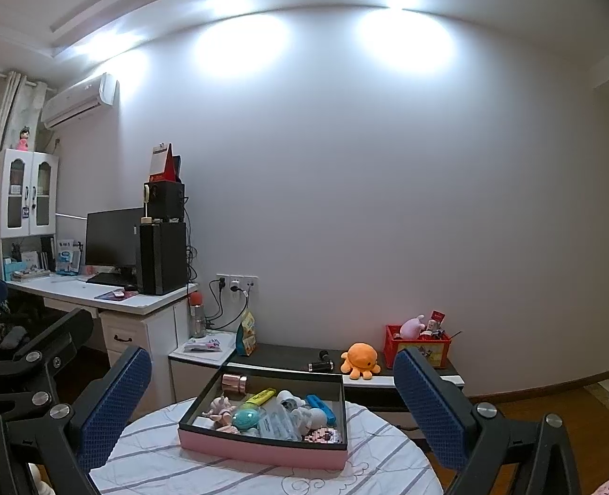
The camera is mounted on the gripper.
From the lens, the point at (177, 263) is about 4.8 feet away.
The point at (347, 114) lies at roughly 4.9 feet from the camera.
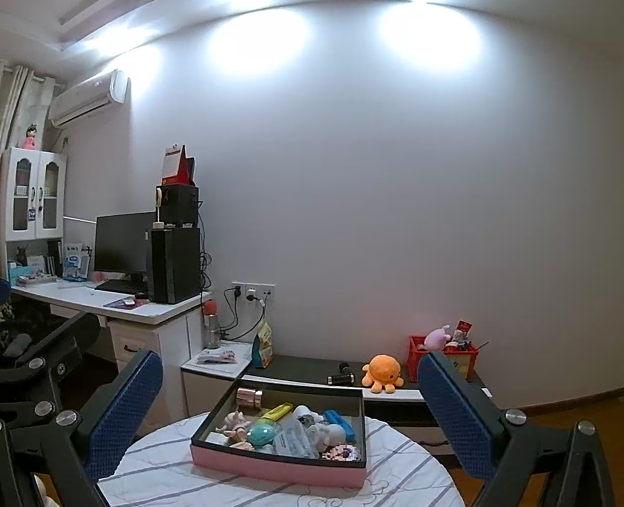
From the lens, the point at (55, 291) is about 4.6 feet away.
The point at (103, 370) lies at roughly 6.0 feet from the camera.
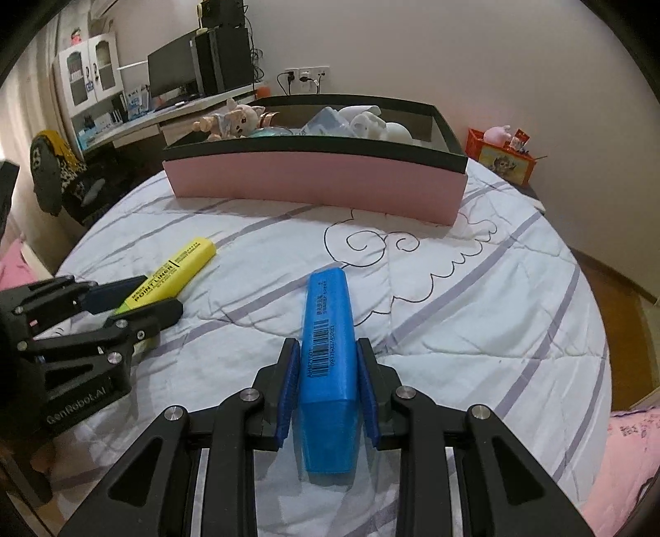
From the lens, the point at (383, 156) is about 0.5 feet away.
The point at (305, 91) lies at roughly 3.5 feet from the camera.
